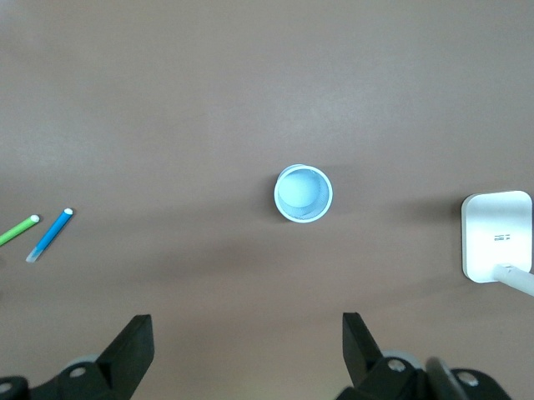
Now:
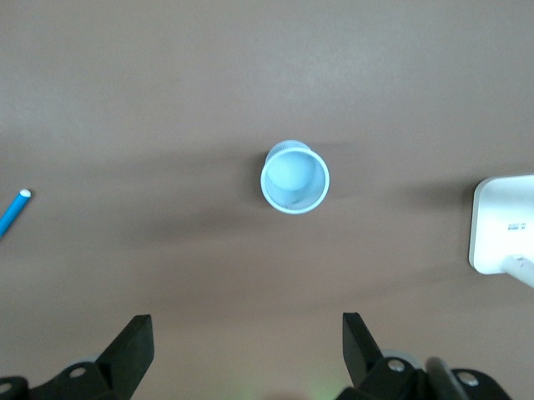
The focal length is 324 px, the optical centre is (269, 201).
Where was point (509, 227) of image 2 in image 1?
[495, 238]
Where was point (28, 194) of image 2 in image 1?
[71, 212]
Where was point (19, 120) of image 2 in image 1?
[70, 149]
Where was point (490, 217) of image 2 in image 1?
[477, 229]
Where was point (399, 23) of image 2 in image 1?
[385, 68]
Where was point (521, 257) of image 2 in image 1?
[510, 265]
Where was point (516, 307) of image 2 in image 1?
[512, 317]
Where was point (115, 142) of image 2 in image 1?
[148, 166]
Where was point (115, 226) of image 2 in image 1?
[144, 240]
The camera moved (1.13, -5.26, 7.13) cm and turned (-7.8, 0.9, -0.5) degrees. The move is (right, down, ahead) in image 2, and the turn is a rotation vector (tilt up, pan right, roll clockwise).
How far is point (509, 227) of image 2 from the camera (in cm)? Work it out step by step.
Same point in image 1: (495, 238)
Lens distortion: small
Corrected for the turn = (495, 238) rotated by (7.8, -0.9, 0.5) degrees = (486, 195)
Shift in y = 195 − 227 = -32 px
Pixels from centre = 195 − 201 = -6 px
Depth = (focal length × move down − pixels from centre × move ahead) / shift = (324 × (-5.26) − (-6) × 7.13) / (-32) = (-1704.24 − (-42.78)) / (-32) = -1661.46 / (-32) = 51.9 cm
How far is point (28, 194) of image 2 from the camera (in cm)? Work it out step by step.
Same point in image 1: (71, 212)
Lens distortion: small
Corrected for the turn = (71, 212) rotated by (7.8, -0.9, 0.5) degrees = (63, 166)
Shift in x = 63 − 28 = 35 px
Pixels from centre = 63 − 269 = -206 px
Depth = (focal length × move right − pixels from centre × move ahead) / shift = (324 × 1.13 − (-206) × 7.13) / 35 = (366.12 − (-1468.78)) / 35 = 1834.9 / 35 = 52.4 cm
